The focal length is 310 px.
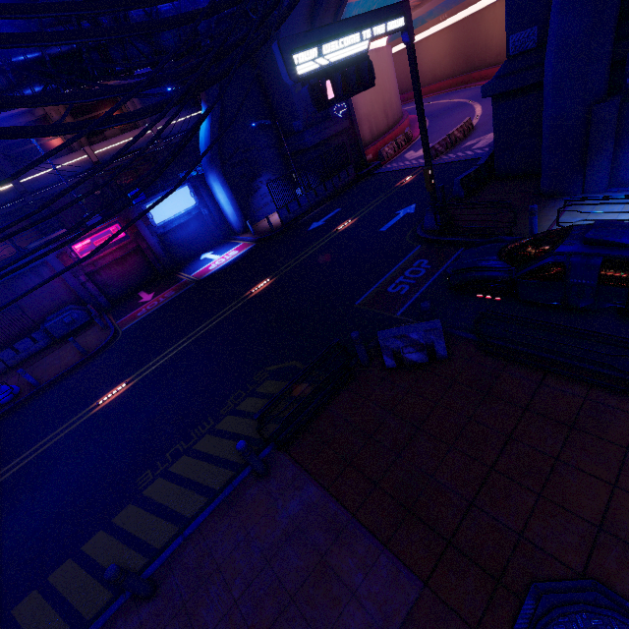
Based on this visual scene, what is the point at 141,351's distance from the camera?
562 inches

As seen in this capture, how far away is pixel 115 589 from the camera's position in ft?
20.2

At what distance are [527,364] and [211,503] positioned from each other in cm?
727

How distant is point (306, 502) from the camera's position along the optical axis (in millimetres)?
5980

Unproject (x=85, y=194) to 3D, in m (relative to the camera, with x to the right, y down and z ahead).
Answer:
(-2.28, -1.20, 3.14)

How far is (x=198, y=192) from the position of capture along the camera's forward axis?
23297 mm

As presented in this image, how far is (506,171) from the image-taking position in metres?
14.6

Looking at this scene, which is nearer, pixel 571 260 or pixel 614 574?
pixel 614 574

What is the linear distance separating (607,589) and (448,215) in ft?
39.0

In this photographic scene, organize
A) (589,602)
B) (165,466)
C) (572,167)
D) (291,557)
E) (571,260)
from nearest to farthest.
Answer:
(589,602), (291,557), (571,260), (165,466), (572,167)

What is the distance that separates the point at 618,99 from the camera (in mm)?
9227

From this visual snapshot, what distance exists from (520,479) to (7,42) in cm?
834

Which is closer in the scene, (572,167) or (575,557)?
(575,557)

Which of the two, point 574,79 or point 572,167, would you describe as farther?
point 572,167

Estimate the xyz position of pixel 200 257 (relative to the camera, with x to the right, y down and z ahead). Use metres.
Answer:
(-8.46, -4.28, 23.44)

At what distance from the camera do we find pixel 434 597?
4324 millimetres

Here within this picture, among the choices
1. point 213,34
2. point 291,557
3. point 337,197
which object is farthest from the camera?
point 337,197

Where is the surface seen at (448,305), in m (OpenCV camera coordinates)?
(3.97, -0.28, 9.30)

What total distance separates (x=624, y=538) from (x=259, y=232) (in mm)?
21641

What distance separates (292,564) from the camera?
5246 millimetres

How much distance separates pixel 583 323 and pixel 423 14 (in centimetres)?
5986

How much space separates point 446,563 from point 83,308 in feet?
73.5

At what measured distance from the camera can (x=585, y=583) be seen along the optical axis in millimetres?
3910
